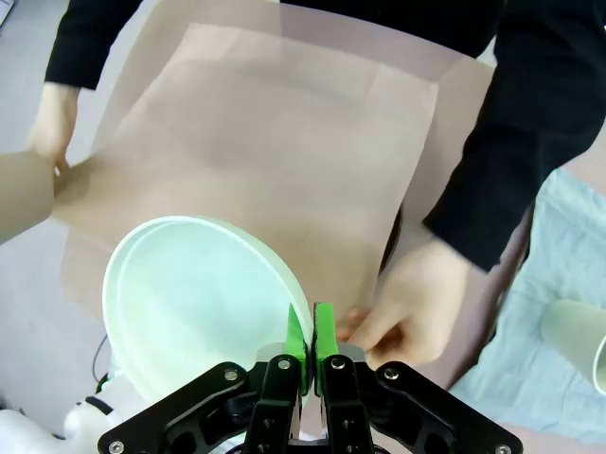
Roughly how far is the surface at (408, 54) from the surface at (124, 292) in the actual scene? A rough figure will do. Answer: 45cm
Is the surface at (240, 422) located more distant from the camera compared to the surface at (302, 67)? Return a boolean. Answer: False
Which has the larger distance to the camera, the surface at (83, 280) or the surface at (144, 249)? Answer: The surface at (83, 280)
Which has the lower depth value, the surface at (408, 54) or the surface at (28, 179)? Answer: The surface at (28, 179)
Give me the depth of the surface at (124, 292). A rough figure will do. Answer: 17cm
Find the distance between the surface at (240, 422) and the surface at (302, 67). A rough figure will do. Answer: 46cm
Give the 3D distance separating the surface at (144, 249) and the surface at (28, 179). A rough figure will do. Answer: 16cm
